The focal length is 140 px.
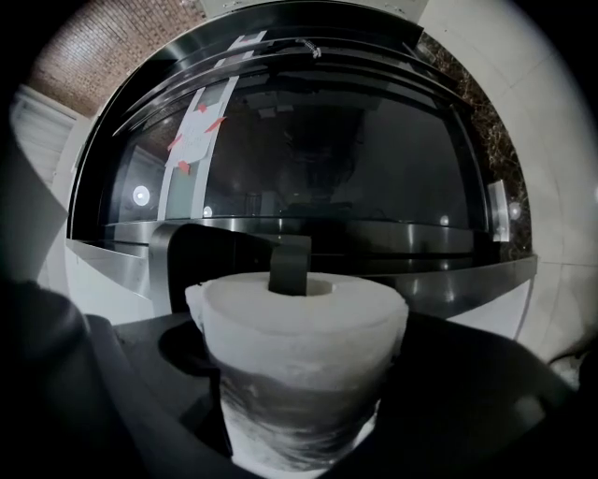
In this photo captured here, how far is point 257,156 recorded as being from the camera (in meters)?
0.393

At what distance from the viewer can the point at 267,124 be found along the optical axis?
39.4 cm

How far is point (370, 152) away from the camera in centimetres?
36.2

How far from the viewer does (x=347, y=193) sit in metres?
0.366

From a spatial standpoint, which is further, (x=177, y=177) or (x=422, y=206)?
(x=177, y=177)

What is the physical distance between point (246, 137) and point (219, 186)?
19.3 centimetres

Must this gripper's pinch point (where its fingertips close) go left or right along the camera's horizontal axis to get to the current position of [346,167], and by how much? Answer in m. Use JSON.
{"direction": "right", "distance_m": 0.139}

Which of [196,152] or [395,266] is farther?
[196,152]

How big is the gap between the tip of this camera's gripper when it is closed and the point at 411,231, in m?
0.416

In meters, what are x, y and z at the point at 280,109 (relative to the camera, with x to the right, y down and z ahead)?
(-0.068, -0.455, 0.394)

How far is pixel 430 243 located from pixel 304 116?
0.575m

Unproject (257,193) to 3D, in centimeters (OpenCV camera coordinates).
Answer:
(-12.3, -13.1, 38.8)

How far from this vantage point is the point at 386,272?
0.342 m

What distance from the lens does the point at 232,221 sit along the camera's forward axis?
0.381 m

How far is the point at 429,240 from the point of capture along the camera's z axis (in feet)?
1.118

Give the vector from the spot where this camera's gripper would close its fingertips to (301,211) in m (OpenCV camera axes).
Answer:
(0.011, -0.125, 0.268)

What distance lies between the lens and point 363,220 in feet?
1.182

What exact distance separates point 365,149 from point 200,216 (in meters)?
0.562

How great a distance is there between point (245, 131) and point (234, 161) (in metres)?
0.123

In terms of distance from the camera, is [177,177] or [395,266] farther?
[177,177]

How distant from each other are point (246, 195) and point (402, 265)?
0.492m

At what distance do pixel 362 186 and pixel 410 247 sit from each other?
8.88 inches

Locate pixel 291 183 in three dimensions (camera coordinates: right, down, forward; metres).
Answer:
(-0.022, -0.154, 0.380)

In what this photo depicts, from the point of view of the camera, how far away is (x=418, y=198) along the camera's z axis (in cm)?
34.9
